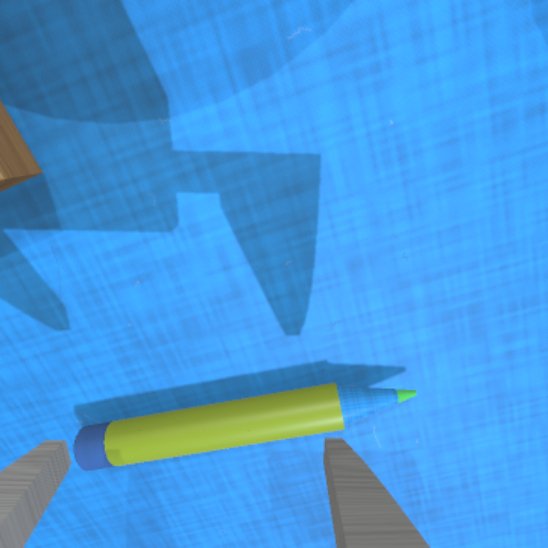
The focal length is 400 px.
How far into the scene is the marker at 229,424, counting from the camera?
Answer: 15.0cm
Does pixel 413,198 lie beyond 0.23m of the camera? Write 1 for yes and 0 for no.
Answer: 0
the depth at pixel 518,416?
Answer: 16.7cm
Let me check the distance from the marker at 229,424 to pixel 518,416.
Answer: 12.2cm
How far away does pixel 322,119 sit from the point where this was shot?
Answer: 13.3cm
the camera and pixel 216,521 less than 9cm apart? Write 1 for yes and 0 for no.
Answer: 0
